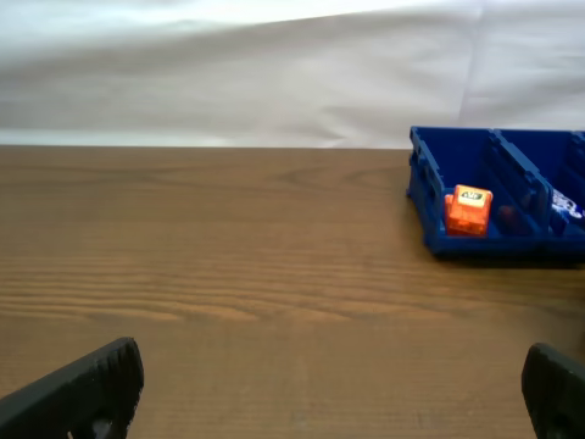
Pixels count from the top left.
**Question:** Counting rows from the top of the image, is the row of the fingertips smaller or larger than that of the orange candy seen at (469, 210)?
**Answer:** Larger.

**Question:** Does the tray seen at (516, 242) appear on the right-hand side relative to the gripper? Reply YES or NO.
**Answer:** YES.

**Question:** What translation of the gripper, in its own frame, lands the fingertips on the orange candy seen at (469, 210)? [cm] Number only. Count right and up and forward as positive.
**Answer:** [12.5, -9.1, 29.0]

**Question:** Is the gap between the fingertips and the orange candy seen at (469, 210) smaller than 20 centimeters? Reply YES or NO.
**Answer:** NO.

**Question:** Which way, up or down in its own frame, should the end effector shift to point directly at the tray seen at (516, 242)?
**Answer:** down

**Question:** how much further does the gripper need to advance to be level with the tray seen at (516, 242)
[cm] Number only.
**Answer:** 25.8

